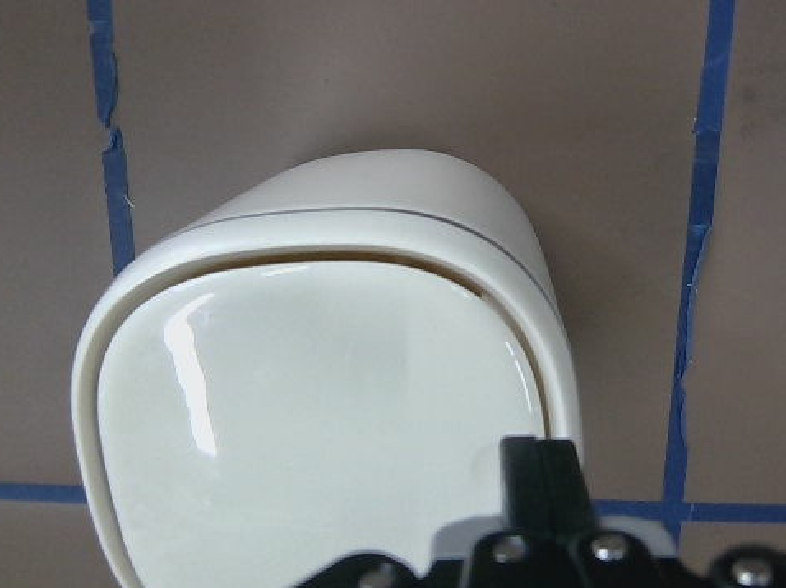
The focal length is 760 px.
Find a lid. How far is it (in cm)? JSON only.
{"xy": [303, 414], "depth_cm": 18.9}
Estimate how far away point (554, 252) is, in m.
0.32
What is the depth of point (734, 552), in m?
0.11
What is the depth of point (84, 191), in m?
0.32
